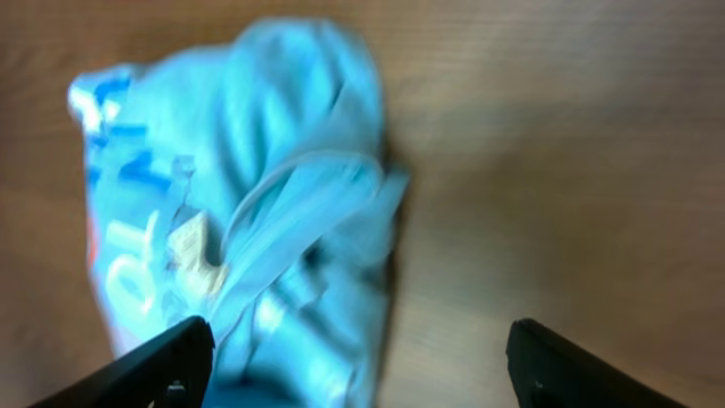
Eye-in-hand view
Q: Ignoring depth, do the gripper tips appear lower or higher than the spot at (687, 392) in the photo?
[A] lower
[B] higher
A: [B] higher
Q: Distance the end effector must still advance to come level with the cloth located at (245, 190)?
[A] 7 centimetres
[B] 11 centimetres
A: [B] 11 centimetres
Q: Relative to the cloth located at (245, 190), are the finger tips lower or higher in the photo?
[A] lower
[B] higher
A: [A] lower
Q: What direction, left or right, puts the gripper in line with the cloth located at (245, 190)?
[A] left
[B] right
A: [A] left
